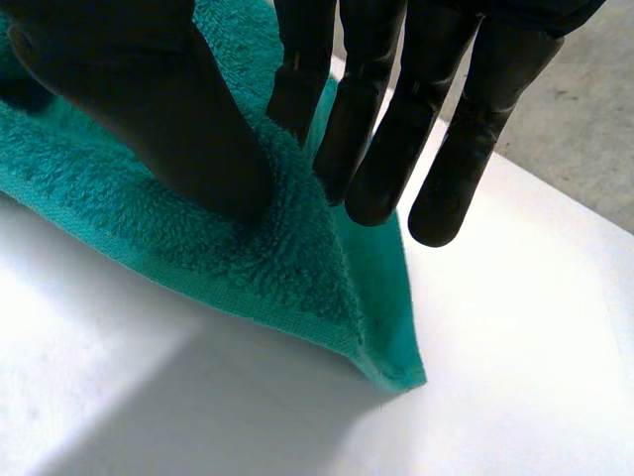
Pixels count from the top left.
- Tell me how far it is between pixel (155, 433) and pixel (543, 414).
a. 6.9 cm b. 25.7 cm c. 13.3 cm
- b
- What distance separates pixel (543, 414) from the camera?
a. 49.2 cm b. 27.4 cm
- b
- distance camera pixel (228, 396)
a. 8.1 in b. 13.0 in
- a
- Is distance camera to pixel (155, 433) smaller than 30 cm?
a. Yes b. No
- a
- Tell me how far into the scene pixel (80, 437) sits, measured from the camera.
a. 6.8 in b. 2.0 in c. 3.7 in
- a
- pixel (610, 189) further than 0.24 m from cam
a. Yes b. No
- a
